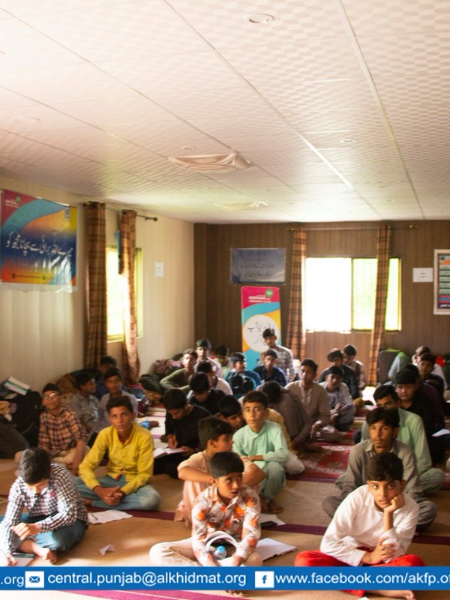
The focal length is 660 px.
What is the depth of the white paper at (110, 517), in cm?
438.3
